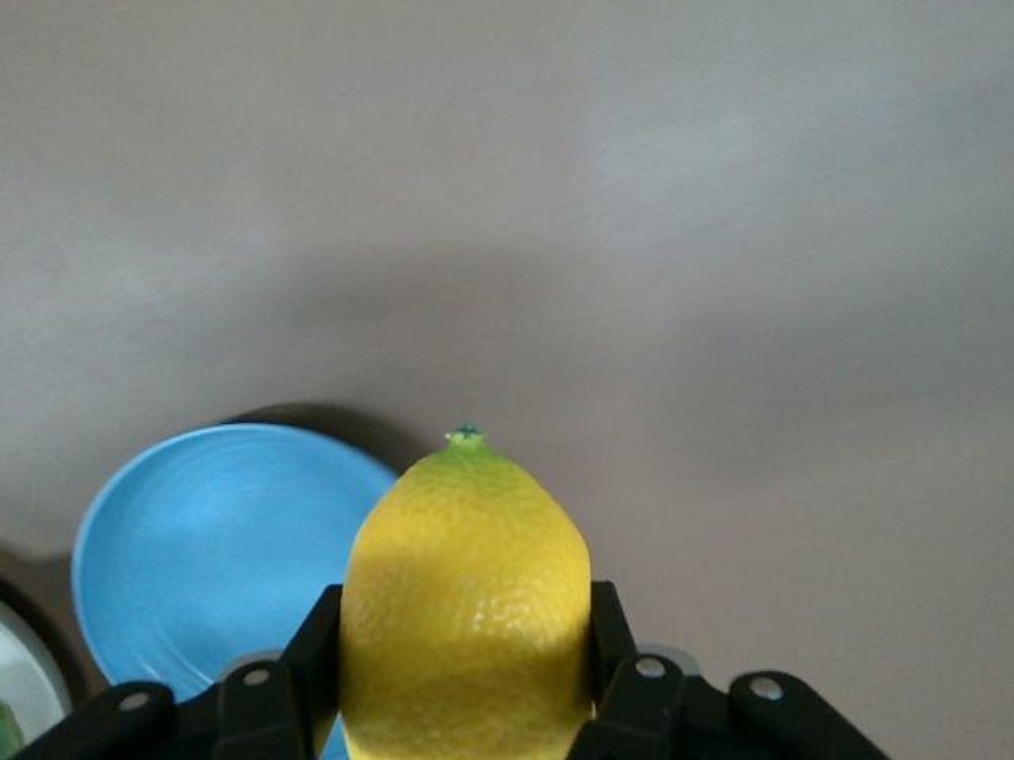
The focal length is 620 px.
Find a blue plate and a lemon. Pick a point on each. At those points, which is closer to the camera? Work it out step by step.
Blue plate: at (213, 542), depth ≈ 30.8 cm
Lemon: at (466, 600), depth ≈ 12.4 cm
Comparison: 12.4 < 30.8
Answer: lemon
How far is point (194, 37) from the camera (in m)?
0.262
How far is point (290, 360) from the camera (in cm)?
29.4
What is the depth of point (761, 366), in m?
0.289
